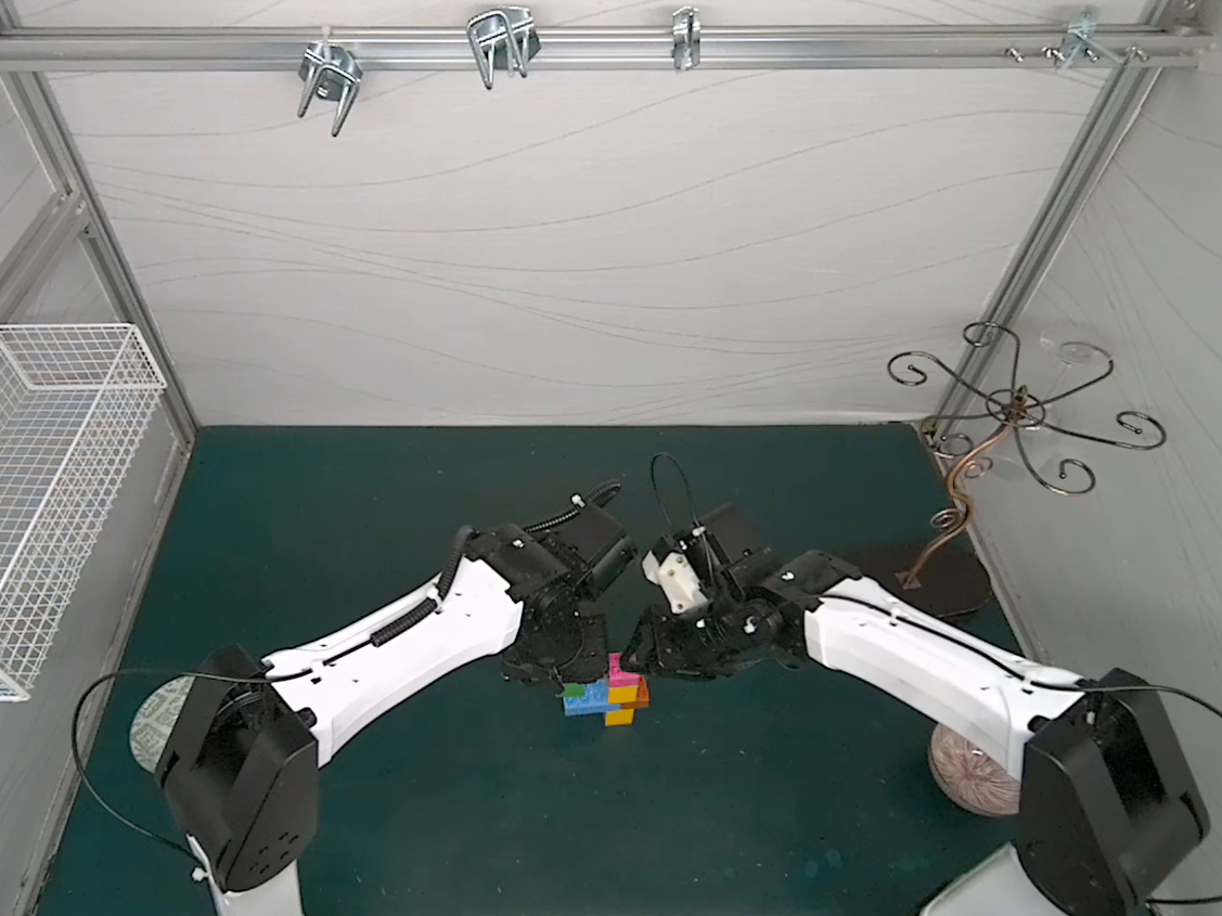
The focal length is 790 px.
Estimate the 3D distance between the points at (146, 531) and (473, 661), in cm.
78.8
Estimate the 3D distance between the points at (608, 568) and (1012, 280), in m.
0.767
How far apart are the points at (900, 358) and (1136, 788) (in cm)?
50.3
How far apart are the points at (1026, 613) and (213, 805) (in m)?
1.048
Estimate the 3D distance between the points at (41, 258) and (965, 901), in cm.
105.9
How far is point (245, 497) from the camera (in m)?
1.164
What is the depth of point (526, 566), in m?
0.595
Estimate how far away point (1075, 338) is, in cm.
84.6
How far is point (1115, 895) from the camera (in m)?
0.445
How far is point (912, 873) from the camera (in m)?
0.825
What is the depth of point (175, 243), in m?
1.010
